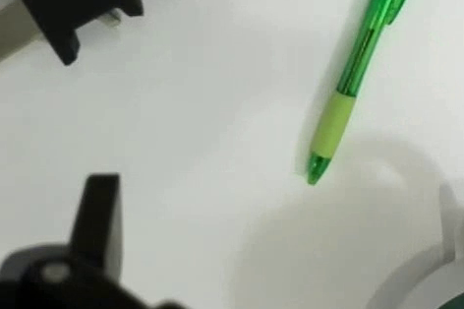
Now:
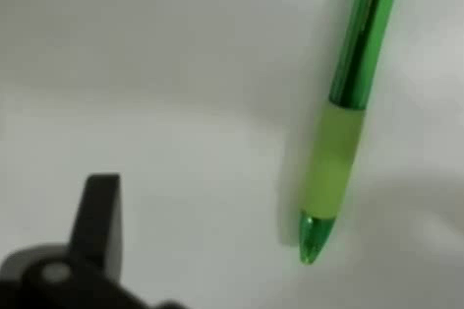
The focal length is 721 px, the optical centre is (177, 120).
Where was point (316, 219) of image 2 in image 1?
[320, 158]
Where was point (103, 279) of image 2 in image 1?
on the gripper
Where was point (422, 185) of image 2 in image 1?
[380, 141]
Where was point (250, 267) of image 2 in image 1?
[277, 186]
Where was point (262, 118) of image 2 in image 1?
[297, 98]
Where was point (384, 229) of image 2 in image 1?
[357, 166]
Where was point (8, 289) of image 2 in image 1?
on the gripper
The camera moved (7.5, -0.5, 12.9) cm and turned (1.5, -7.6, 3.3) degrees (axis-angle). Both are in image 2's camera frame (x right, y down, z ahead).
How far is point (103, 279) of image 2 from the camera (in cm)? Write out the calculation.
Same point in image 1: it moves with the camera, so can't triangulate
Depth by eye ≈ 11.5 cm
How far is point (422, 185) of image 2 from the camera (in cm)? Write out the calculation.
Same point in image 1: (380, 141)
Lens distortion: small
Corrected for the turn = (380, 141) rotated by (-1.5, 7.6, -3.3) degrees = (490, 146)
Parallax in x = 490 − 422 = 68 px
Pixels from centre = 490 − 177 = 313 px
Depth = (focal length × move right − pixels from centre × move ahead) ÷ parallax = (721 × 7.5 − 313 × 12.9) ÷ 68 = (5407.5 − 4037.7) ÷ 68 = 1369.8 ÷ 68 = 20.1 cm
